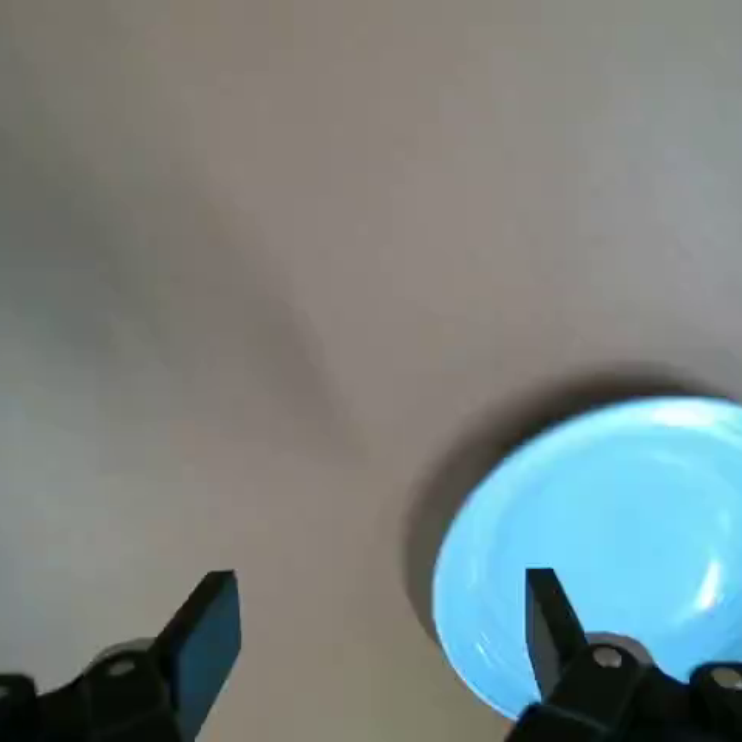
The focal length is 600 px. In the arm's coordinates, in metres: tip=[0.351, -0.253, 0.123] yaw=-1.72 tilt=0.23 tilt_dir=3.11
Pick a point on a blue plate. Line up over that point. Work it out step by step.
Blue plate: at (693, 526)
Spot straight below the gripper: (393, 406)
Error right in the picture ≈ 0.142 m
Error up in the picture ≈ -0.062 m
Picture right, in the arm's axes = (cos(yaw), sin(yaw)) = (cos(-1.72), sin(-1.72)) = (-0.149, -0.989)
Picture up, in the arm's axes = (-sin(yaw), cos(yaw)) = (0.989, -0.149)
Move = error right * picture right + error up * picture up = 0.142 * (-0.149, -0.989) + (-0.062) * (0.989, -0.149) = (-0.082, -0.131) m
Goal = tip + move = (0.351, -0.253) + (-0.082, -0.131) = (0.269, -0.384) m
Length of the move = sqrt((-0.082)^2 + (-0.131)^2) = 0.155 m
Lined up to begin with (within 0.02 m)? 0.155 >= 0.02, so no
